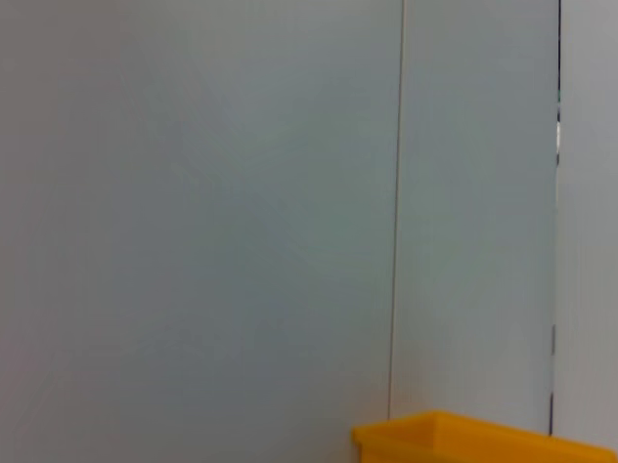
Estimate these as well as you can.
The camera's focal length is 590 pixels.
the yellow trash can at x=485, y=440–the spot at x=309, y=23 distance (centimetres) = 43
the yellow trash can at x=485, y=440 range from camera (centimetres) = 59
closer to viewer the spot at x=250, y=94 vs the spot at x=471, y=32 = spot at x=250, y=94
